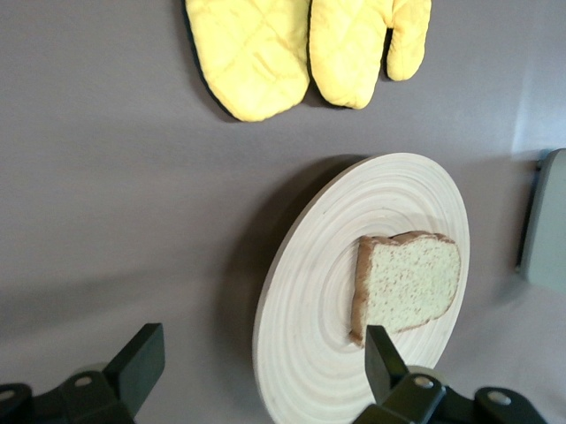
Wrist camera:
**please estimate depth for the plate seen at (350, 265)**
Its depth is about 34.4cm.

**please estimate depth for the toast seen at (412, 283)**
Its depth is about 36.9cm.

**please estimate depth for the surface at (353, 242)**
Its depth is about 33.6cm.

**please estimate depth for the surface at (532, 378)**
Its depth is about 82.7cm.

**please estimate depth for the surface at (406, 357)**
Its depth is about 40.2cm.

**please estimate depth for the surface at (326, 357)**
Its depth is about 34.4cm.

